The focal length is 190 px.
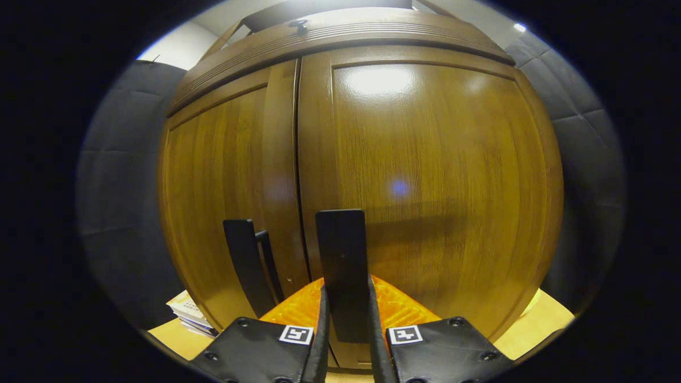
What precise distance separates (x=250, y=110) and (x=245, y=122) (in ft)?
0.054

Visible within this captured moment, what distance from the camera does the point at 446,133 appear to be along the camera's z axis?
0.125 m

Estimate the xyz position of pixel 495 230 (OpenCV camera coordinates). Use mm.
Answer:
(140, 39, 120)

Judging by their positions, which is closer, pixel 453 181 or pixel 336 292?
pixel 336 292

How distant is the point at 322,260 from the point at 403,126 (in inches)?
4.94

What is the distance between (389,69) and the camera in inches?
5.27

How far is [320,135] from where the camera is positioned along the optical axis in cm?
14.5

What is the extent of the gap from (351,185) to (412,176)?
0.154 feet

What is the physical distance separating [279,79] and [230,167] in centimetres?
11.5

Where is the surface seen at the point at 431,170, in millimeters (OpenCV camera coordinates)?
(69, -19, 128)

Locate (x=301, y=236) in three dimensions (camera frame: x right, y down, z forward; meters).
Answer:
(-0.033, 0.042, 0.149)

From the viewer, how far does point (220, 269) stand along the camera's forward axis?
0.172 m

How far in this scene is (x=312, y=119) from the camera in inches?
5.74

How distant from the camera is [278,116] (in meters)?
0.152

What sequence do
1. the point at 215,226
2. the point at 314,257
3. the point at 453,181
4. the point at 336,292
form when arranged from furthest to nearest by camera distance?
the point at 215,226
the point at 314,257
the point at 453,181
the point at 336,292

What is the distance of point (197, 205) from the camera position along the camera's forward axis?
0.173 metres

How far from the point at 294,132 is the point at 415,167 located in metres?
0.105

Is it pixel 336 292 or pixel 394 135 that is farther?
pixel 394 135

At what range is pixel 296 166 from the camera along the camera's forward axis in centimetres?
15.0

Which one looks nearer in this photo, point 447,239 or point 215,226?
point 447,239

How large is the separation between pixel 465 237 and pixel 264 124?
215 millimetres

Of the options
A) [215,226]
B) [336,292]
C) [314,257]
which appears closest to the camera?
[336,292]

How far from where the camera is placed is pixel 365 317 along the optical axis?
0.098 m
